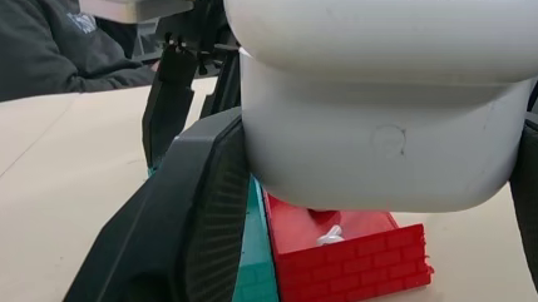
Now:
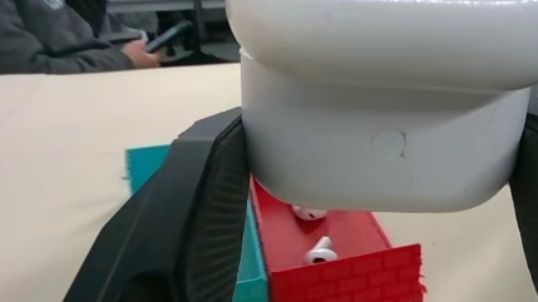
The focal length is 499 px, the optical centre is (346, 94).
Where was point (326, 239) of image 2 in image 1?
[338, 227]
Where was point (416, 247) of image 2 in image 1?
[419, 227]
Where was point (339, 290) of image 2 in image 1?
[344, 272]
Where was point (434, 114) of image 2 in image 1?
moved
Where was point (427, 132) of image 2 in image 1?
moved
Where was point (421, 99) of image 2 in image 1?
moved
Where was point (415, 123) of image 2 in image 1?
moved
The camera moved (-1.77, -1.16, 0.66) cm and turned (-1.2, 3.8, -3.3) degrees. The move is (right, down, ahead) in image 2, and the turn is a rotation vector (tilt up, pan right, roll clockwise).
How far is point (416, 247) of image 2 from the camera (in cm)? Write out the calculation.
Match in image 1: (419, 227)
Lens distortion: small
Without the rotation = (419, 227) rotated by (1.2, -3.8, 3.3) degrees = (378, 218)
Disparity in x = 378 - 416 = -38 px
Pixels from centre = 378 - 346 = 32 px
Depth = (focal length * move right - pixels from centre * move ahead) / disparity = (499 * (-1.77) - 32 * 0.66) / (-38) = (-883.23 - 21.12) / (-38) = -904.35 / (-38) = 23.8 cm
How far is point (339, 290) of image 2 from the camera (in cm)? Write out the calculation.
Match in image 1: (344, 272)
Lens distortion: small
Without the rotation = (344, 272) rotated by (1.2, -3.8, 3.3) degrees = (301, 259)
Disparity in x = 301 - 339 = -38 px
Pixels from centre = 301 - 346 = -45 px
Depth = (focal length * move right - pixels from centre * move ahead) / disparity = (499 * (-1.77) - (-45) * 0.66) / (-38) = (-883.23 - (-29.7)) / (-38) = -853.53 / (-38) = 22.5 cm
